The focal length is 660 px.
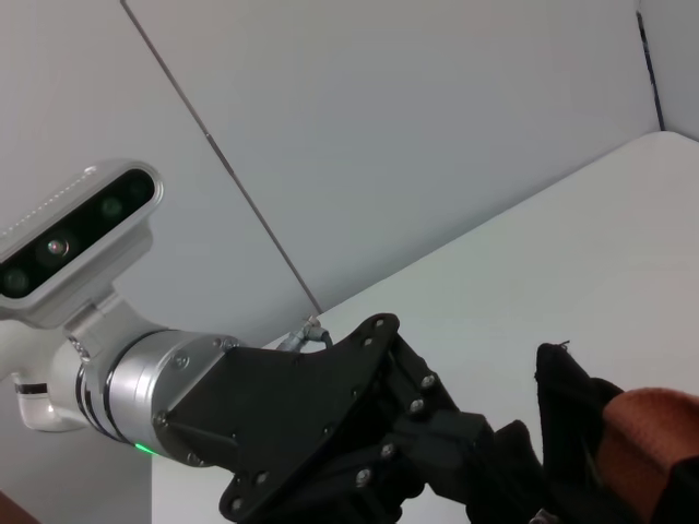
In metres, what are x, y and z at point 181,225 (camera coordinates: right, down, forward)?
(-0.160, -0.035, 0.607)

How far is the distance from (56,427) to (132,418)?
10.5 cm

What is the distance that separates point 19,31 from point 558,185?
0.508 m

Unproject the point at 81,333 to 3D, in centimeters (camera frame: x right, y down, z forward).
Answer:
(-11.2, 2.8, 27.2)

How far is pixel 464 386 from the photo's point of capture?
522mm

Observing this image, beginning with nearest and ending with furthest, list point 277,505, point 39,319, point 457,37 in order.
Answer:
point 277,505 < point 39,319 < point 457,37

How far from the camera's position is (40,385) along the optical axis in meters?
0.343

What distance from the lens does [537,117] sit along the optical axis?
0.660 meters

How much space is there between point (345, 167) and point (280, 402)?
445 mm

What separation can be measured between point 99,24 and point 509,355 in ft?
1.347

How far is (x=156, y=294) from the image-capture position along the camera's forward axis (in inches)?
24.98

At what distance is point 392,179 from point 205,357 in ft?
1.388

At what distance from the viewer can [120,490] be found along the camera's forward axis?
73.7 cm

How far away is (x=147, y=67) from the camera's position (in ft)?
1.761

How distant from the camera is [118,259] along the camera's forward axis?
0.265 metres

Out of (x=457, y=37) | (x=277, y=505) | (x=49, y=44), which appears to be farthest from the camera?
(x=457, y=37)

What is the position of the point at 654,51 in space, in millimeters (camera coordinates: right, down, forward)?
(291, -208, 653)

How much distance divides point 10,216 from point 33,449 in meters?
0.261

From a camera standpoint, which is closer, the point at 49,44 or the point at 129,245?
the point at 129,245

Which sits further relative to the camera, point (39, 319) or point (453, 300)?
point (453, 300)

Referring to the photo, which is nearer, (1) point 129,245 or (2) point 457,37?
(1) point 129,245

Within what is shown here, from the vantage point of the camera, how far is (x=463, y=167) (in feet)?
2.177

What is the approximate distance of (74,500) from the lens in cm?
72.8
